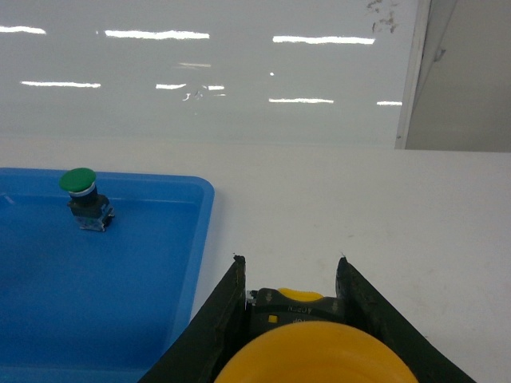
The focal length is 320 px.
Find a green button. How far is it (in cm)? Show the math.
Location: (77, 179)
Opposite edges: (60, 179), (94, 179)
Size in the image = 94 - 60 = 34 px
Actual size ~ 3.8 cm
Distance = focal length * actual size / size in the image = 320 * 3.8 / 34 = 35.8 cm
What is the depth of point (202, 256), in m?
0.345
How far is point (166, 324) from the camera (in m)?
0.317
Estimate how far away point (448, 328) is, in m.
0.333
